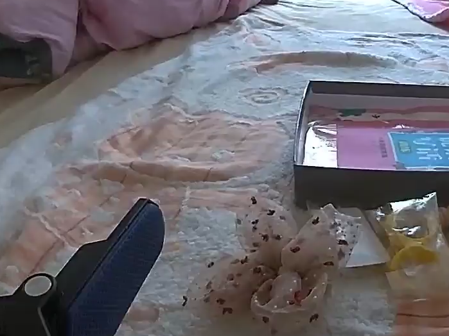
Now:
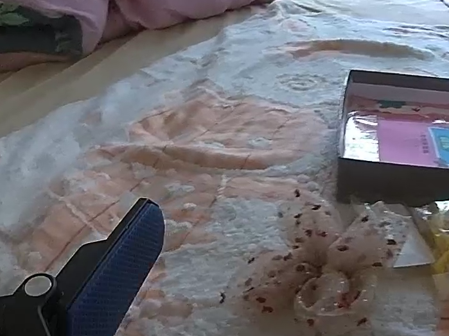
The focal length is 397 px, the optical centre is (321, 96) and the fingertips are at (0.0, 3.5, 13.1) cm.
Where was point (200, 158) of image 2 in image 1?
[165, 172]
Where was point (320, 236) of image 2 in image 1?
[275, 239]
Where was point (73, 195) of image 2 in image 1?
[46, 212]
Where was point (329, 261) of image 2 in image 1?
[284, 263]
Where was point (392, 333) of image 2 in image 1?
[348, 330]
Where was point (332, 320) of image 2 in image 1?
[285, 317]
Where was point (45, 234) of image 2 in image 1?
[22, 249]
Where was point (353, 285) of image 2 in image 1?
[306, 283]
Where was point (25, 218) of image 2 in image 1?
[2, 235]
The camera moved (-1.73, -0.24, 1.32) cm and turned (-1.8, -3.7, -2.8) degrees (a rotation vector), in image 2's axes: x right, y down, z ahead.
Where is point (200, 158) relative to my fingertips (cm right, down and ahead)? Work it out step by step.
Match in image 1: (165, 172)
Lens distortion: too large to triangulate
Depth ≈ 34.3 cm
Right of the camera ≈ -11.0 cm
Down from the camera ≈ 5.6 cm
Offset = (right, down, depth) - fingertips = (-11.0, 5.6, 34.3) - (0.0, 3.5, 13.1) = (-11.0, 2.1, 21.2) cm
Between the fingers? no
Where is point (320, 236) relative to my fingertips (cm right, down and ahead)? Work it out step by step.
Match in image 1: (275, 239)
Lens distortion: too large to triangulate
Depth ≈ 22.7 cm
Right of the camera ≈ -0.1 cm
Down from the camera ≈ 8.4 cm
Offset = (right, down, depth) - fingertips = (-0.1, 8.4, 22.7) - (0.0, 3.5, 13.1) = (-0.1, 4.9, 9.6) cm
Between the fingers? no
